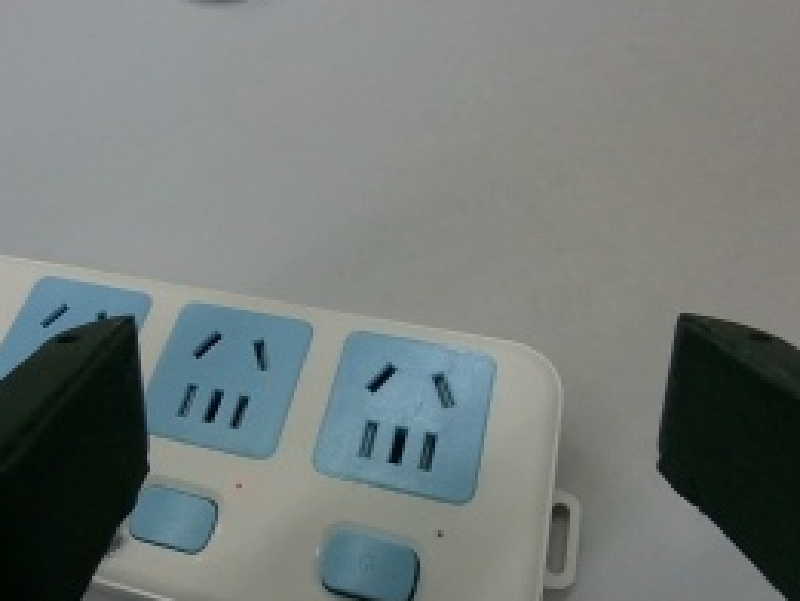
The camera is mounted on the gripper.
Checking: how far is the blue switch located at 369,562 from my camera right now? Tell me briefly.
The range from the camera to the blue switch located at 369,562 is 5.1 inches.

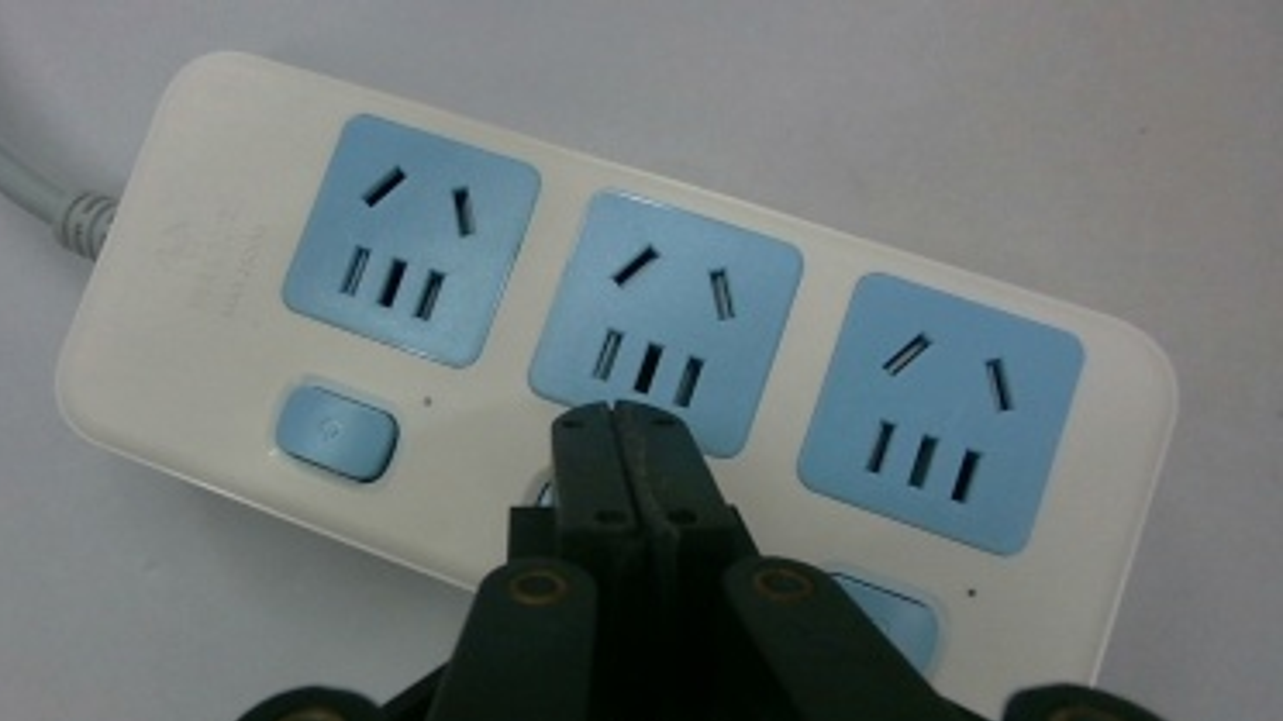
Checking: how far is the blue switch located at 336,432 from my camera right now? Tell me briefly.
The range from the camera to the blue switch located at 336,432 is 4.6 inches.

